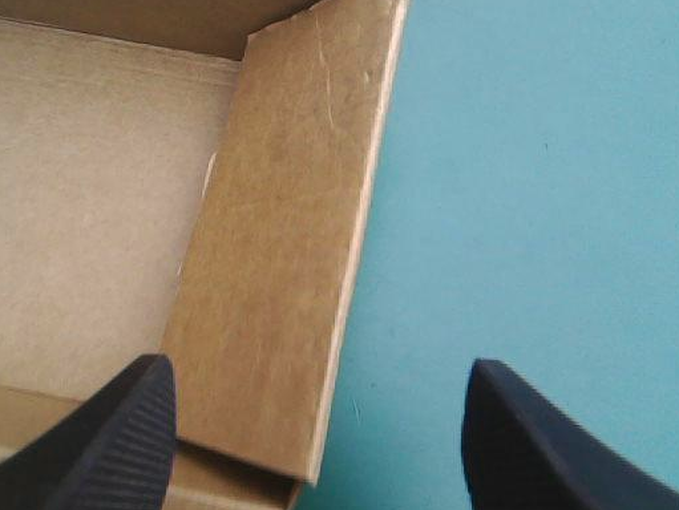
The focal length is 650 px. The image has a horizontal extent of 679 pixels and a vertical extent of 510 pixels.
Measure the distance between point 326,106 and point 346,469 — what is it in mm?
157

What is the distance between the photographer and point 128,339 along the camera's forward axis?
0.289 meters

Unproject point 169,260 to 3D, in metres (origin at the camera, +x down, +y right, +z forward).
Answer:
(0.003, -0.078, 0.300)

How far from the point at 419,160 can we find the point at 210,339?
0.142 metres

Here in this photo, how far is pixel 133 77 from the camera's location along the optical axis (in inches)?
12.62

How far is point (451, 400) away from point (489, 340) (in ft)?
0.107

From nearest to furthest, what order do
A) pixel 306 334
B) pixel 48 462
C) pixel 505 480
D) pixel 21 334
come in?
pixel 48 462 → pixel 505 480 → pixel 306 334 → pixel 21 334

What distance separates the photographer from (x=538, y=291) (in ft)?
1.023

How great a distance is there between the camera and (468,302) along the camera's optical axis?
0.310 metres

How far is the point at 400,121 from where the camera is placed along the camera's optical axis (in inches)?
13.00

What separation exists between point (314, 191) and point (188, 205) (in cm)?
10.0

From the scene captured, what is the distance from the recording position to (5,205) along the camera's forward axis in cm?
29.7

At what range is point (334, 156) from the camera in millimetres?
228

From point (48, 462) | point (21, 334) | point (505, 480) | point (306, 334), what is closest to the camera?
point (48, 462)

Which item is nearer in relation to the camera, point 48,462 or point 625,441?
point 48,462

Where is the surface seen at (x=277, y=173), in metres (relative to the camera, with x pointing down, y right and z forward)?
(-0.032, -0.024, 0.253)

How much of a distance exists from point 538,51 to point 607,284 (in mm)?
124

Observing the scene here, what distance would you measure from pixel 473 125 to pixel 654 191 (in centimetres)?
9.1

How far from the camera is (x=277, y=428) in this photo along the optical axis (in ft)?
0.664

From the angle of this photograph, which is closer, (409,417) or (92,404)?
(92,404)

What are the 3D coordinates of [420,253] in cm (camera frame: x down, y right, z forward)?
(-0.1, 3.9, 31.5)

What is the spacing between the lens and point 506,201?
322 mm

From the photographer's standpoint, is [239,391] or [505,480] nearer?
[505,480]
